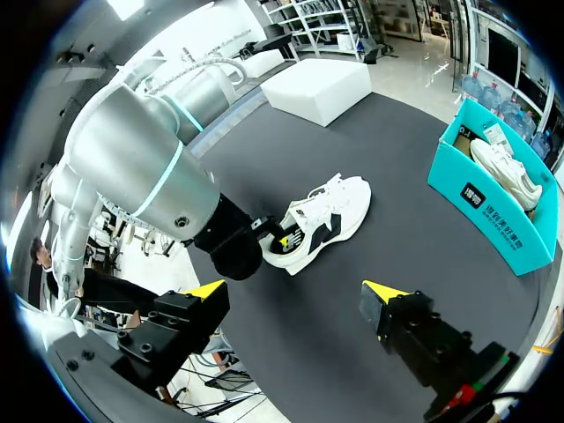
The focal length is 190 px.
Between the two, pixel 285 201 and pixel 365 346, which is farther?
pixel 285 201

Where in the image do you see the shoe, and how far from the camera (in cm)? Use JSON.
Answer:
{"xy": [325, 216], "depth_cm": 36.1}

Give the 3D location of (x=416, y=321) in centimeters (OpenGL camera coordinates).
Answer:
(5.0, -4.3, -5.6)

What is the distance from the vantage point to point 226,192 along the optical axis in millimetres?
644

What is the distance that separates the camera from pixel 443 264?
0.995 ft

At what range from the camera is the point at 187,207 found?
16.3cm

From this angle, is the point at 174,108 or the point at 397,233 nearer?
the point at 174,108

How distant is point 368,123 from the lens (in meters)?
0.54

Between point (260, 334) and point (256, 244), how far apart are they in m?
0.30

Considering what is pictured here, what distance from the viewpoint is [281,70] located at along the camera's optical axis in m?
1.08

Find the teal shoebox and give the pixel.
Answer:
(493,212)

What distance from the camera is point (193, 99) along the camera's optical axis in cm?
17.7

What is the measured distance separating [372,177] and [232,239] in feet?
1.27

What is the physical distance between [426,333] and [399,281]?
34.9 centimetres

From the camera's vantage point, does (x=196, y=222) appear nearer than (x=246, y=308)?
Yes

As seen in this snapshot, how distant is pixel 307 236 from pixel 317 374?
325mm

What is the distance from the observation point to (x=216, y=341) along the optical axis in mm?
792

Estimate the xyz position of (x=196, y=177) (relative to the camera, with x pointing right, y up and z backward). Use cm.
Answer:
(-10.1, 4.0, -16.9)

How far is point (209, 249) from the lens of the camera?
0.24 m
